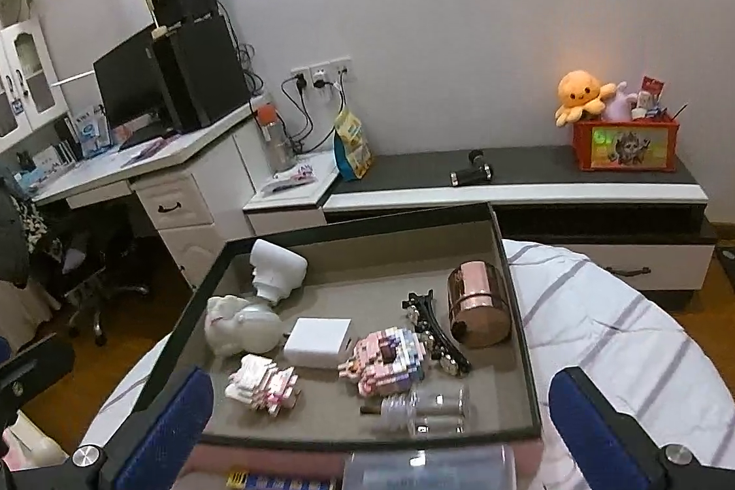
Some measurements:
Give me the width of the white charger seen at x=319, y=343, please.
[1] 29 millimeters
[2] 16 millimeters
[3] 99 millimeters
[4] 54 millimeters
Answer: 4
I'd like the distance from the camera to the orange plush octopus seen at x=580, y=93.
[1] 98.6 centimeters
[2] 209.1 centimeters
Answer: 1
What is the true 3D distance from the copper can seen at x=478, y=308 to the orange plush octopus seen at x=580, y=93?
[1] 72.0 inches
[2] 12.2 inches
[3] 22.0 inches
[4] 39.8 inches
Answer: 4
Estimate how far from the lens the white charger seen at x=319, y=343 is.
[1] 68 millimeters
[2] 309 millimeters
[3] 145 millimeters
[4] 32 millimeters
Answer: 2
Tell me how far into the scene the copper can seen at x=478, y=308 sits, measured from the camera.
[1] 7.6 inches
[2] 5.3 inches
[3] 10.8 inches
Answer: 3
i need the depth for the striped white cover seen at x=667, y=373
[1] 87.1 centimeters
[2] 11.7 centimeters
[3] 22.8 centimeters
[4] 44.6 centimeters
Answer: 3
